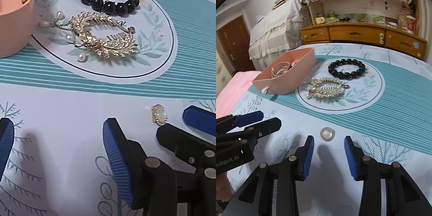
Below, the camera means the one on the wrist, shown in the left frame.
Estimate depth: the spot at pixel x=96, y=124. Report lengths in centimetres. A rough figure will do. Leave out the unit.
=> 17
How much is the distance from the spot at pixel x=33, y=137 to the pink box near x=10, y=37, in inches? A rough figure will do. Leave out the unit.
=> 3
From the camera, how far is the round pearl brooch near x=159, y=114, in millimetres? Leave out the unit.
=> 188
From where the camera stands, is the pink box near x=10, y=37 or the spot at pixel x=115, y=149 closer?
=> spot at pixel x=115, y=149
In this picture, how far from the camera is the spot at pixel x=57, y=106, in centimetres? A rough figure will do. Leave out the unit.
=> 16
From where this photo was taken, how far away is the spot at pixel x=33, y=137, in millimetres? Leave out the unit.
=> 144
